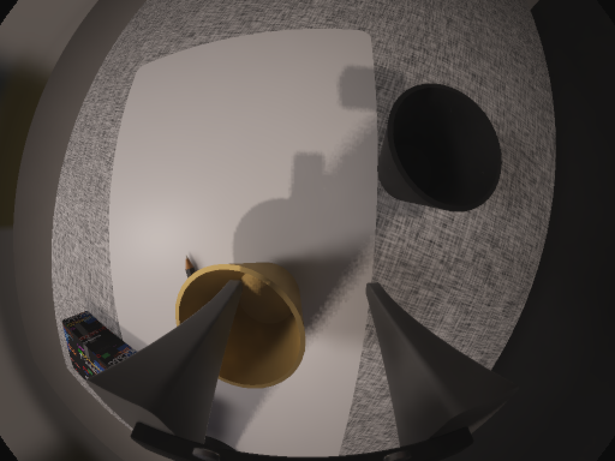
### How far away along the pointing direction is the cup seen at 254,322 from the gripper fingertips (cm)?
5.7cm

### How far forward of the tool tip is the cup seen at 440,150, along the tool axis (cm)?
7.0cm

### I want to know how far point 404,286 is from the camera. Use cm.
18.2cm

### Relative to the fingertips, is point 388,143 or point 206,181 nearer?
point 388,143

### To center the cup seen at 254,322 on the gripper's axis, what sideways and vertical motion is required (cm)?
left 4.5cm, down 7.7cm

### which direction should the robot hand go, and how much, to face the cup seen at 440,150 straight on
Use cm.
right 10.4cm, up 6.9cm

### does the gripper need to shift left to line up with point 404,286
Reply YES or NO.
NO

